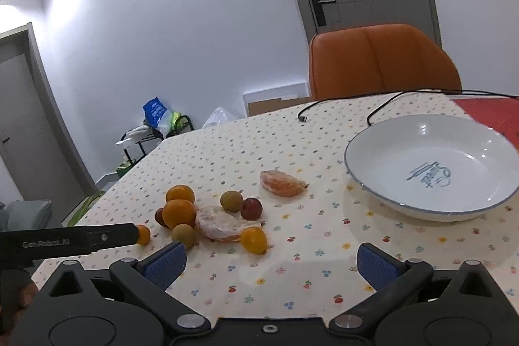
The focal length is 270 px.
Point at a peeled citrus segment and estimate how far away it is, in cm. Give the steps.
Position in the image: (281, 184)
Opposite edges: (277, 195), (286, 173)
Apparent size = sqrt((286 - 277)^2 + (195 - 173)^2) = 24 px
True size: about 2.8 cm
Distance from the camera = focal length * true size / apparent size = 270 * 2.8 / 24 = 31.5 cm
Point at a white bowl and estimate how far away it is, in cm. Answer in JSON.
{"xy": [435, 168], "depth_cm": 26.3}
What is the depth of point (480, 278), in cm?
6.4
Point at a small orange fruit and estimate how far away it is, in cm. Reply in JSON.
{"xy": [179, 192], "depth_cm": 31.6}
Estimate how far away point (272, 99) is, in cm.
169.5
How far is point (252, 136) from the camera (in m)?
0.494
